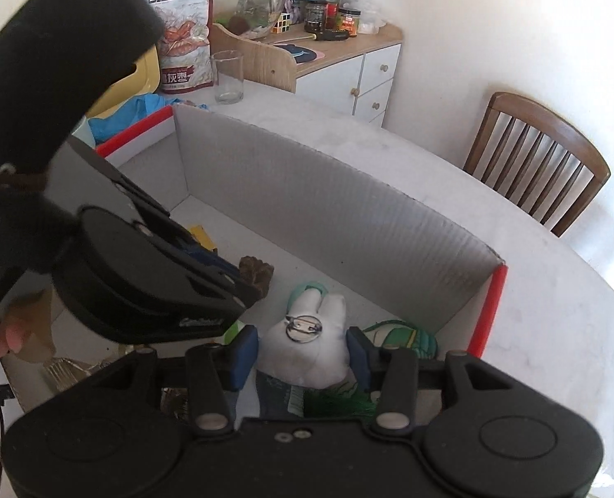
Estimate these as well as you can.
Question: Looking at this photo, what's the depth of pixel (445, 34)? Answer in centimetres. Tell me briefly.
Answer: From the viewpoint of this photo, pixel (445, 34) is 70.9 centimetres away.

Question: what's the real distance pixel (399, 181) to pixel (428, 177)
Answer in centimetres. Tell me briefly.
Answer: Pixel (399, 181) and pixel (428, 177) sit about 4.7 centimetres from each other.

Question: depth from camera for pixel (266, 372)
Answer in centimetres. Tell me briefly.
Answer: The distance between the lens and pixel (266, 372) is 13.2 centimetres.

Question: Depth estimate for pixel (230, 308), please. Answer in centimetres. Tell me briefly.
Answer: Along the camera's viewing axis, pixel (230, 308) is 11.4 centimetres out.

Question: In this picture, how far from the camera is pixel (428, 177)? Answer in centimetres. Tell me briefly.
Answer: From the lens, pixel (428, 177) is about 36.1 centimetres away.

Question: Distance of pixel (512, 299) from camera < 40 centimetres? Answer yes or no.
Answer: yes

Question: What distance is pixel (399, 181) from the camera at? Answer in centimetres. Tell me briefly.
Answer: The distance between the lens and pixel (399, 181) is 34.9 centimetres.

